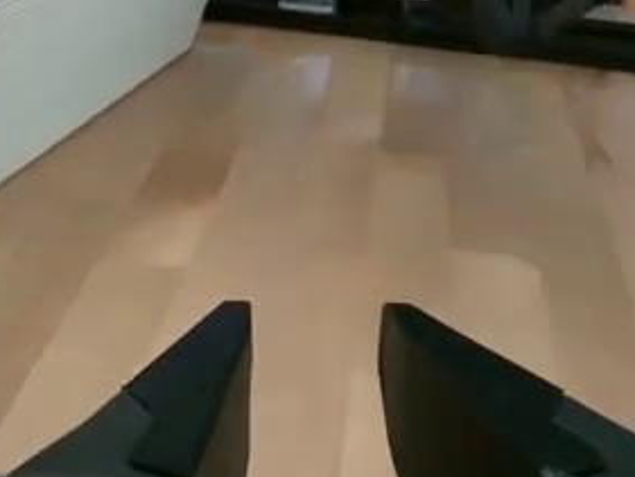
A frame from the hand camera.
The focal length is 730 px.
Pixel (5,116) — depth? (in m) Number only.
0.383

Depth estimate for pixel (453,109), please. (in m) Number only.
0.565

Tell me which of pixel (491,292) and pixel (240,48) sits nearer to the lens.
pixel (491,292)

